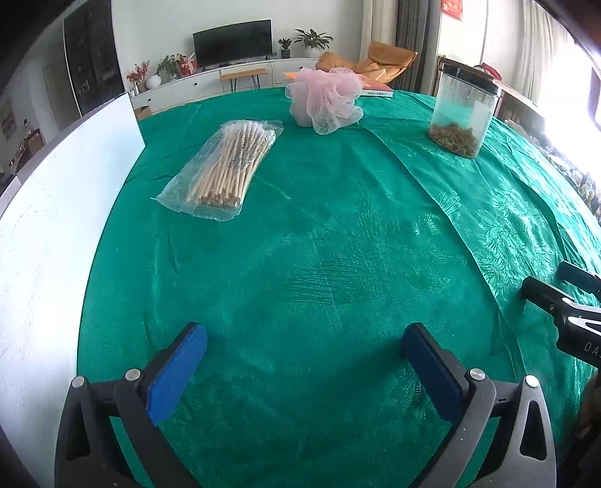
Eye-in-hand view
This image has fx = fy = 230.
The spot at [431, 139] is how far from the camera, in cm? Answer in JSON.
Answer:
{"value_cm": 25.5}
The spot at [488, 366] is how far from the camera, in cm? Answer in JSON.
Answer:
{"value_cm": 9.1}
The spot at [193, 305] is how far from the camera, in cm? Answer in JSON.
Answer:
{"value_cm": 11.9}
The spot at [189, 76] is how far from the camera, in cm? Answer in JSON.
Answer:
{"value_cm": 171.3}
